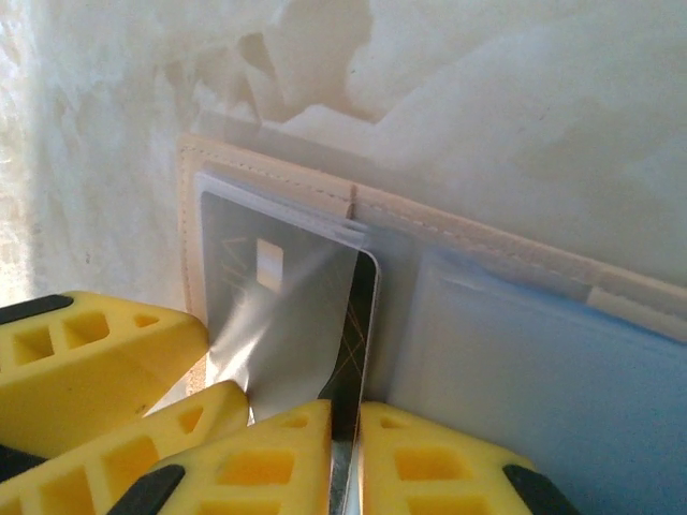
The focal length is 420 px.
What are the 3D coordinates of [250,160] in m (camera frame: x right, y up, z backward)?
(-0.024, 0.026, -0.108)

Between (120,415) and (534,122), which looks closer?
(534,122)

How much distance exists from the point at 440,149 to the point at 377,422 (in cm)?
5.1

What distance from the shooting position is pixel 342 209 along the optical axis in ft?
0.30

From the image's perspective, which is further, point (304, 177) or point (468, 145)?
point (304, 177)

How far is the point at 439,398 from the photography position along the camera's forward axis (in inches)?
3.31

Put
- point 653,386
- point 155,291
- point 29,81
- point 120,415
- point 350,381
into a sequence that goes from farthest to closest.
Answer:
point 29,81
point 155,291
point 120,415
point 350,381
point 653,386

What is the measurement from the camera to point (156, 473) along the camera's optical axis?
61 millimetres

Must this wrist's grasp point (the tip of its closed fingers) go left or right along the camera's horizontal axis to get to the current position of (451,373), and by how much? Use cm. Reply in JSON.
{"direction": "right", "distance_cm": 2.0}

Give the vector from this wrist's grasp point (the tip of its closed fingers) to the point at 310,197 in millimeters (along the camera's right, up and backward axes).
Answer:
(-8, 50, -4)

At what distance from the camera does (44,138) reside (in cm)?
20.3

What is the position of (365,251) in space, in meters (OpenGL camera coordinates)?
(0.005, 0.002, -0.088)

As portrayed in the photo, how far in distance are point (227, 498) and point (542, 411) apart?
52 millimetres

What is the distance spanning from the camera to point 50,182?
207mm

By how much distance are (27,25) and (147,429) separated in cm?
20.1

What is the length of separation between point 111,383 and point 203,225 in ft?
0.16

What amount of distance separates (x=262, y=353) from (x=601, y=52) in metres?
0.10

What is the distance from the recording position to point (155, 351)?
0.380ft

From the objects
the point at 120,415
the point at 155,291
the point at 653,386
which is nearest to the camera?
the point at 653,386

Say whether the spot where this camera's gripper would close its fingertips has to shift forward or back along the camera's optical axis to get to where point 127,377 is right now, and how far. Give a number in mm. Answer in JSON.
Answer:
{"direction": "forward", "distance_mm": 20}

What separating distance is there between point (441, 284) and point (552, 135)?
0.03 m

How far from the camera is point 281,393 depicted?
113 millimetres

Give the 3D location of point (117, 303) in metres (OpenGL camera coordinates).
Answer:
(-0.064, -0.012, -0.118)

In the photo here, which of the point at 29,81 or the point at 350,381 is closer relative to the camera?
the point at 350,381

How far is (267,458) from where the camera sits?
0.07 m

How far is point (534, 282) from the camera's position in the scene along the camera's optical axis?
69mm

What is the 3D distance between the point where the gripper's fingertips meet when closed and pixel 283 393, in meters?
0.03
